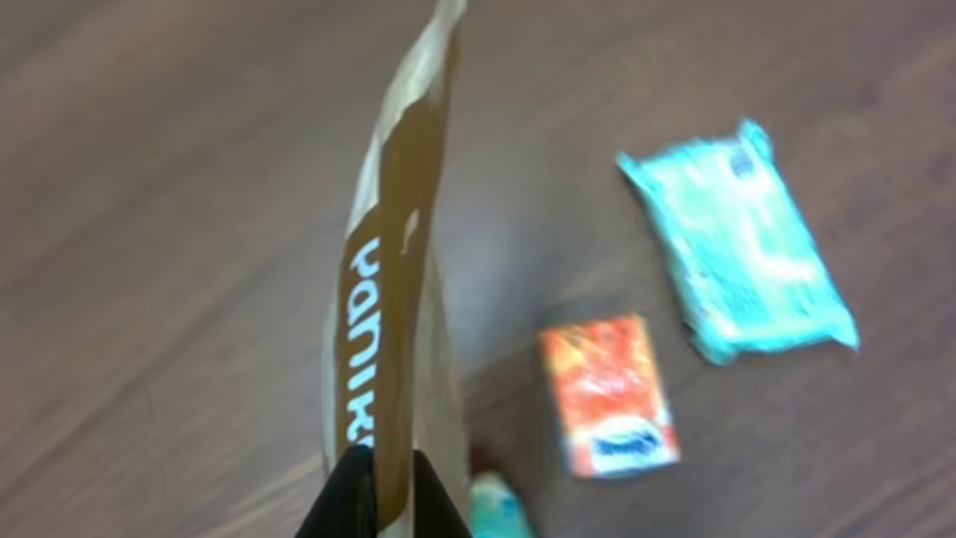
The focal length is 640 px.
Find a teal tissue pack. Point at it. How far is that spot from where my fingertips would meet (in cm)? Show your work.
Where the fingertips would meet: at (391, 480), depth ~ 9.5 cm
Teal tissue pack: at (759, 296), depth ~ 31.6 cm
Forward = object depth - fingertip depth = 31.6 - 9.5 = 22.1 cm
Right of the fingertips ~ 18.3 cm
Down from the fingertips ~ -0.9 cm
Straight-line distance = sqrt(forward**2 + right**2 + down**2) = sqrt(22.1**2 + 18.3**2 + (-0.9)**2) = 28.7 cm
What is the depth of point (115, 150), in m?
0.449
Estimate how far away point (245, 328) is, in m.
0.396
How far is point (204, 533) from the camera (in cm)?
36.7
